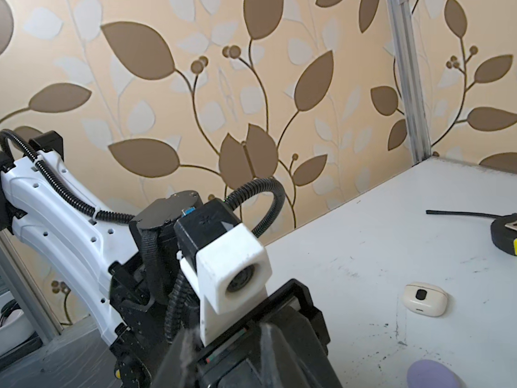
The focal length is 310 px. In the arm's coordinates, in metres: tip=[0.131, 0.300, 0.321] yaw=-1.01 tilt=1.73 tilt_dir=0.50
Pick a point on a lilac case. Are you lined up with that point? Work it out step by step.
Lilac case: pixel (434, 383)
Going straight down, the gripper lands: below the picture
Gap right in the picture ≈ 0.131 m
Gap up in the picture ≈ 0.188 m
Picture right, in the arm's axes = (cos(yaw), sin(yaw)) = (cos(-1.01), sin(-1.01)) = (0.532, -0.847)
Picture up, in the arm's axes = (-sin(yaw), cos(yaw)) = (0.847, 0.532)
Move = gap right × picture right + gap up × picture up = 0.131 × (0.532, -0.847) + 0.188 × (0.847, 0.532) = (0.229, -0.011) m
Target = tip + move = (0.131, 0.300) + (0.229, -0.011) = (0.360, 0.289) m
Distance to move = √(0.229² + (-0.011)²) = 0.229 m
Lined up (within 0.02 m)? 0.229 ≥ 0.02, so no
